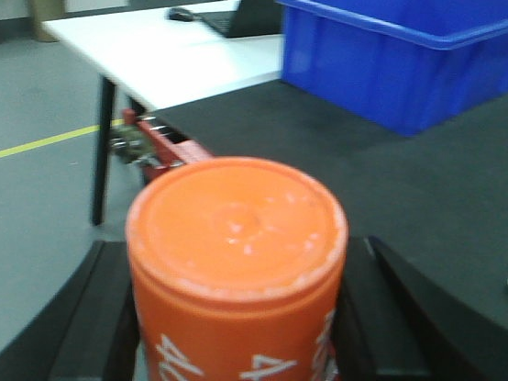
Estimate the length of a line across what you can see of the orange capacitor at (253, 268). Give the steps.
Real size ≈ 4.1 cm
Edges: (130, 268), (343, 268)
Size in pixels = 343 − 130 = 213 px
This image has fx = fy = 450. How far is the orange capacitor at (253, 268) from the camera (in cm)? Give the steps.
Distance = focal length × real size / size in pixels = 450 × 4.1 / 213 = 8.7 cm
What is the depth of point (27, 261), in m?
1.85
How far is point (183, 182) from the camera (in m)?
0.11
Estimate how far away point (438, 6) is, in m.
1.07
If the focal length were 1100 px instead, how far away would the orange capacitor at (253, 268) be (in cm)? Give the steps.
Distance = focal length × real size / size in pixels = 1100 × 4.1 / 213 = 21.2 cm
